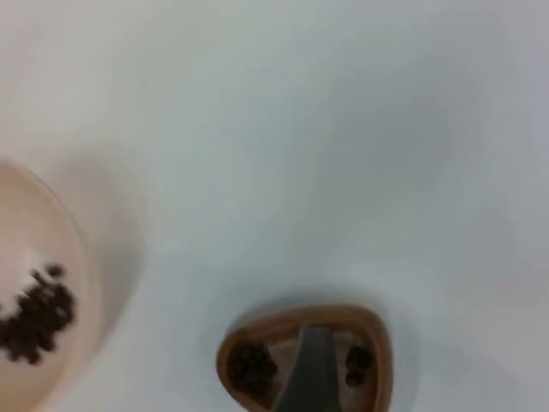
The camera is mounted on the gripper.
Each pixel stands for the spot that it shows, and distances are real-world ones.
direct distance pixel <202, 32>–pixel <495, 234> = 9 inches.
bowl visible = True.
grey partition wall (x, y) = Not in the image.
